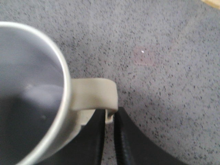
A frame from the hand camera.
Can you tell me which is farther away, the handle at (92, 94) or the point at (206, 105)? Answer in a sentence.
Answer:
The point at (206, 105) is further away.
am i right that the point at (60, 23) is further from camera than the point at (152, 130)
Answer:
Yes.
How far does the camera sit from the point at (147, 107)? Measure in cm. Tell me briefly.
Answer:
Roughly 18.9 cm.
Please compare the point at (206, 82) and the point at (110, 104) and say which is nearer to the camera. Answer in a sentence.
Answer:
The point at (110, 104) is closer.
distance from camera to the point at (19, 77)? Measure in cm. Tell me briefly.
Answer:
Somewhere near 13.9 cm.
Length of the straight line joining the handle at (92, 94) and the point at (19, 77)? Measure in cm. Tell me briefly.
Answer:
Approximately 7.7 cm.
How far is the point at (206, 105) to the point at (206, 82)? Measure in cm. Tell me briefly.
Answer:
approx 3.0 cm
Can you estimate how far the point at (110, 104) is from the point at (152, 130)? Measure in cm. Answer in a sentence.
Answer:
The distance is about 9.9 cm.
